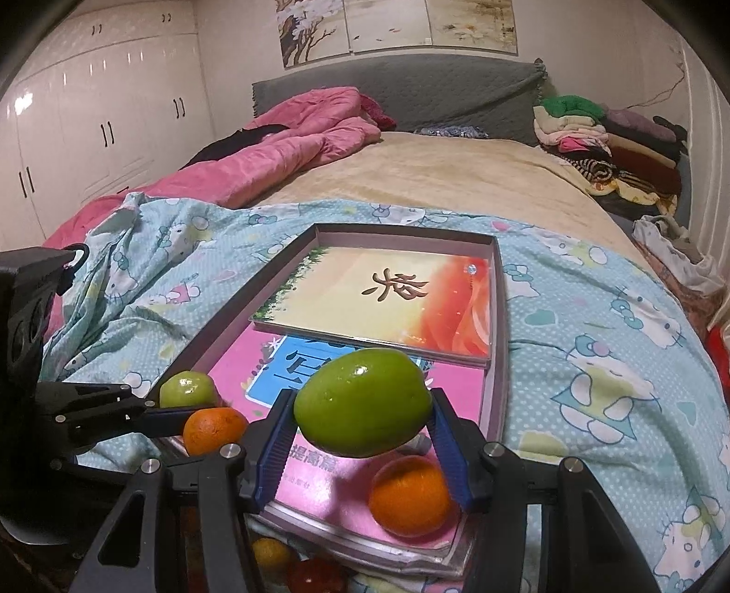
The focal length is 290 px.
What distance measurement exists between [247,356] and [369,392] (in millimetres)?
163

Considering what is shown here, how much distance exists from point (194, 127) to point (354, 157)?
7.154ft

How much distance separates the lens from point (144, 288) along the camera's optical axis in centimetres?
33.3

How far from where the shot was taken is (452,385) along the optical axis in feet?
0.580

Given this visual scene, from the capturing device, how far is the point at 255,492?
0.058 meters

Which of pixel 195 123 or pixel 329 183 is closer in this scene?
pixel 329 183

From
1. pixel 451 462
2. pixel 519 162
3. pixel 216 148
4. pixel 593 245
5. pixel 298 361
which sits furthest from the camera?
pixel 216 148

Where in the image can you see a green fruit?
[363,403]

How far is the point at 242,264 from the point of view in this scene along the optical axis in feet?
1.102

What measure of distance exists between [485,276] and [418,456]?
195 mm

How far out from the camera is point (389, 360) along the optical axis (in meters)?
0.101

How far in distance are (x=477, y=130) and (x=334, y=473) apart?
1.821 meters

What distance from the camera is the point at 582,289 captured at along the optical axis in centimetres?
24.3

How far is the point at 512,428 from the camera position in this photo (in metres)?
0.144

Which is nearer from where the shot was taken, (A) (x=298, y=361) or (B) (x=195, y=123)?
(A) (x=298, y=361)

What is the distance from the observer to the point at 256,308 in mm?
265

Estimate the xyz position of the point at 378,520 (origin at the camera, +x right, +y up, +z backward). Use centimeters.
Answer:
(0.6, -10.0, -9.9)

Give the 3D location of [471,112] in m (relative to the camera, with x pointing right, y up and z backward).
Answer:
(0.664, 1.179, -1.437)
